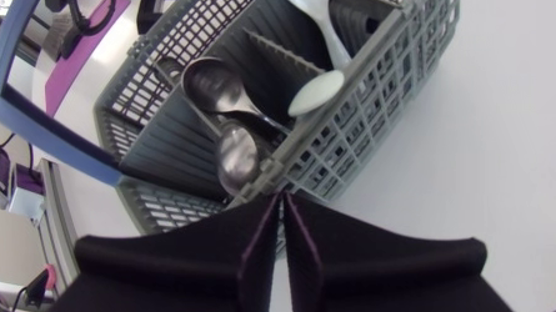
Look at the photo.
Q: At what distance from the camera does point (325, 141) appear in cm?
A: 12.2 cm
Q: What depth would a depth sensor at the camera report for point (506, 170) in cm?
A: 15.8 cm
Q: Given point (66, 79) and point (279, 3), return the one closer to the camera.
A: point (279, 3)
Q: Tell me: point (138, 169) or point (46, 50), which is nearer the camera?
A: point (138, 169)
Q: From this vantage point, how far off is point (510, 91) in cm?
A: 16.8 cm
